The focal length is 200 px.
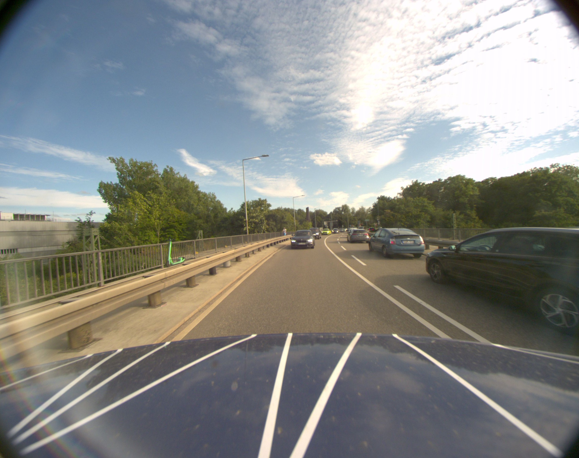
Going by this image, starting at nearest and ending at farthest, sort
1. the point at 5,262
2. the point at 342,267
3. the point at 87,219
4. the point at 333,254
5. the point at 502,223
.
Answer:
the point at 342,267 → the point at 333,254 → the point at 5,262 → the point at 502,223 → the point at 87,219

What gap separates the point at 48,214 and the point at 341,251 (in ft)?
369

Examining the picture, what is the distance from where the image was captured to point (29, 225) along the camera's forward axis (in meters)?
68.3

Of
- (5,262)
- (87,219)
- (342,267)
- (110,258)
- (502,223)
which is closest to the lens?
(110,258)

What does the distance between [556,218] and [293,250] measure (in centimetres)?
5546

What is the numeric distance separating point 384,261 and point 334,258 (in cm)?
245

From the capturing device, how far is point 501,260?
3.76 meters

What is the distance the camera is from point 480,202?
60089 millimetres

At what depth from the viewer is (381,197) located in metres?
75.8

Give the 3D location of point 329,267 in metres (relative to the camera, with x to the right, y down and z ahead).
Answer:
(1.69, 1.64, 8.65)

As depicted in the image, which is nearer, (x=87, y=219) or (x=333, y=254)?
(x=333, y=254)

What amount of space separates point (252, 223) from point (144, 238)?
822 inches

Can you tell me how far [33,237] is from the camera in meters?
69.0

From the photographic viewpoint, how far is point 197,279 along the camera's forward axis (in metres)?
5.01

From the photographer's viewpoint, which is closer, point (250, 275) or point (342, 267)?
point (250, 275)

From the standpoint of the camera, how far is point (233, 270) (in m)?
7.86

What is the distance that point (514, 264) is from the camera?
3.52 metres

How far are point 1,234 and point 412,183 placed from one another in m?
132

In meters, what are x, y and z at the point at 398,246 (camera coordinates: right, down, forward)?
(5.01, 0.79, 9.33)

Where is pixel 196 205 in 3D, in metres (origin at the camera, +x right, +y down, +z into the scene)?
(-29.22, -7.40, 63.83)

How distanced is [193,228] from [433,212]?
2491 inches

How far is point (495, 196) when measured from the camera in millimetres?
62983

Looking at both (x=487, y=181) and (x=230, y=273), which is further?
(x=487, y=181)
